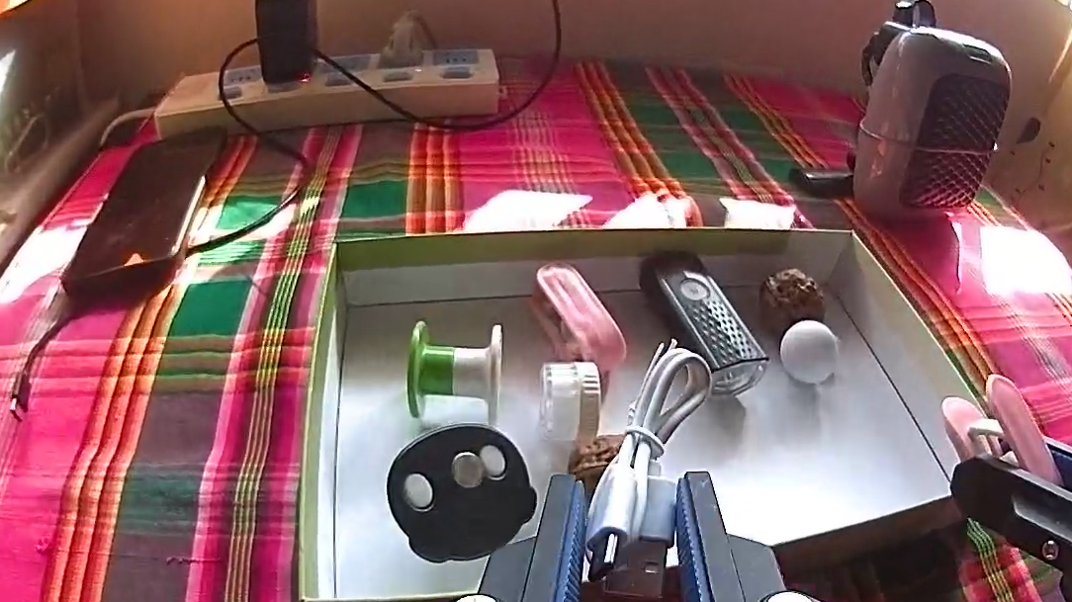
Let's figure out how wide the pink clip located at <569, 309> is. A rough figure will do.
around 1 in

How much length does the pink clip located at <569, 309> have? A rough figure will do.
around 2 in

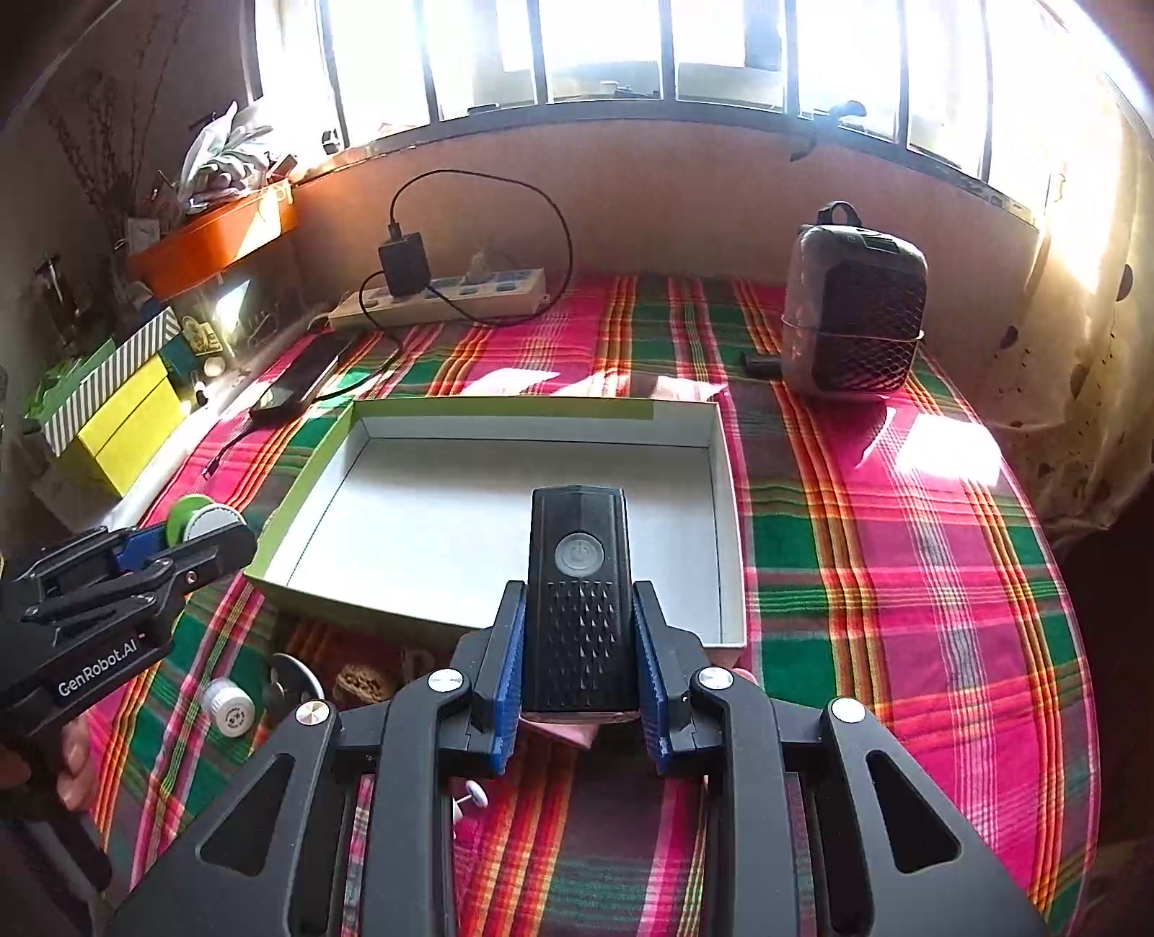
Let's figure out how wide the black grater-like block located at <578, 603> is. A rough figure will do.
around 1 in

